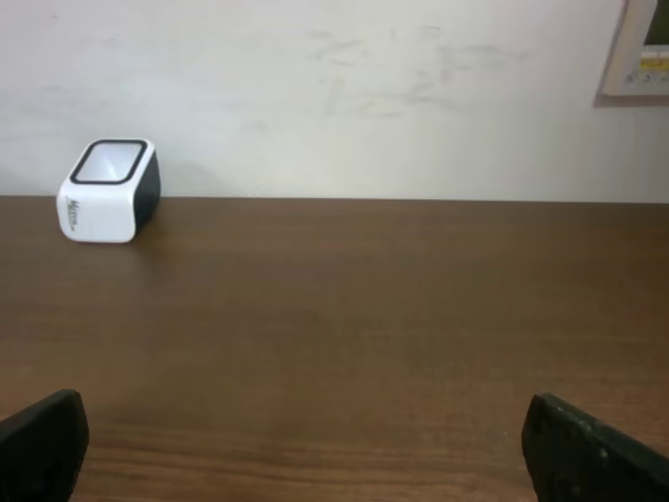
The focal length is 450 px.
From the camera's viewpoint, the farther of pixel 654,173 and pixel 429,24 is pixel 654,173.
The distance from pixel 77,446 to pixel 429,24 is 564 mm.
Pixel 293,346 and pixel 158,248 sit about 226 mm from each other.
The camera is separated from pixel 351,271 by 467 mm.
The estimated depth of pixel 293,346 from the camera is 364 mm.
